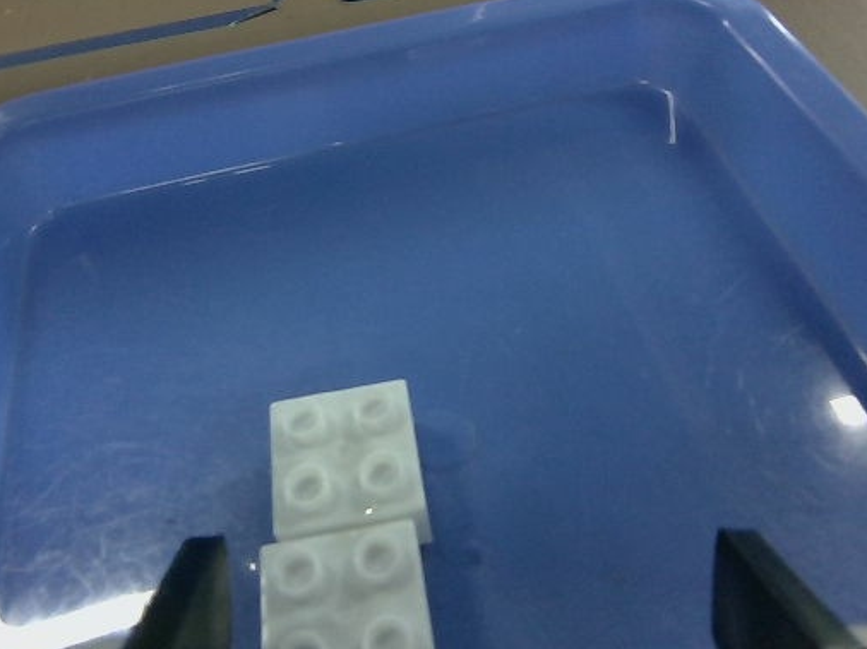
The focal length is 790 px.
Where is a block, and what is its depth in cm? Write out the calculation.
Pixel: (345, 461)
Edge pixels: (273, 484), (417, 460)
Size in pixels = √((417 − 273)² + (484 − 460)²) = 146 px
True size ≈ 3.2 cm
Distance from the camera = focal length × true size ÷ size in pixels = 790 × 3.2 ÷ 146 = 17.3 cm
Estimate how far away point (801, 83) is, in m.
0.224
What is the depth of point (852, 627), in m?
0.160
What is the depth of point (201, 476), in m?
0.196
